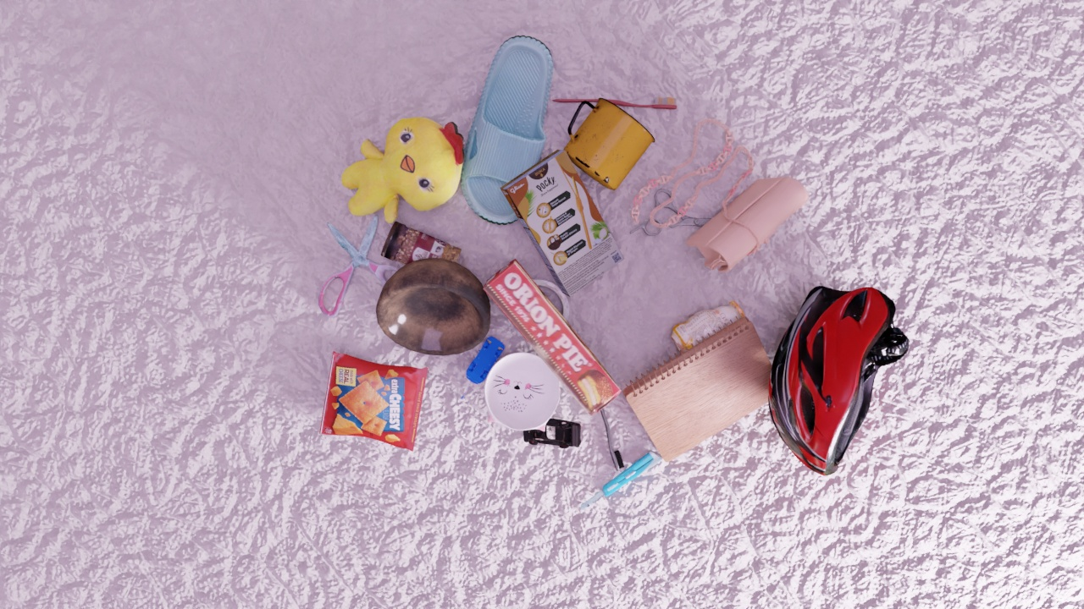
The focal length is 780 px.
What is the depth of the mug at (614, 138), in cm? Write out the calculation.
Edge pixels: (573, 114), (635, 163)
True span ≈ 11.3 cm
Span in pixels = √((635 - 573)² + (163 - 114)²) = 79 px
Depth = focal length · true span / span in pixels = 780 · 11.3 / 79 = 111.6 cm
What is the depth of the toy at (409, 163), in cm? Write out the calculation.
Edge pixels: (341, 174), (461, 174)
True span ≈ 17.3 cm
Span in pixels = 461 - 341 = 120 px
Depth = focal length · true span / span in pixels = 780 · 17.3 / 120 = 112.5 cm
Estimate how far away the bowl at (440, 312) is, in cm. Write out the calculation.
Edge pixels: (375, 309), (490, 309)
True span ≈ 16.5 cm
Span in pixels = 490 - 375 = 115 px
Depth = focal length · true span / span in pixels = 780 · 16.5 / 115 = 111.9 cm
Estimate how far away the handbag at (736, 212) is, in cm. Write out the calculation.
Edge pixels: (696, 125), (802, 207)
True span ≈ 19.0 cm
Span in pixels = √((802 - 696)² + (207 - 125)²) = 134 px
Depth = focal length · true span / span in pixels = 780 · 19.0 / 134 = 110.6 cm
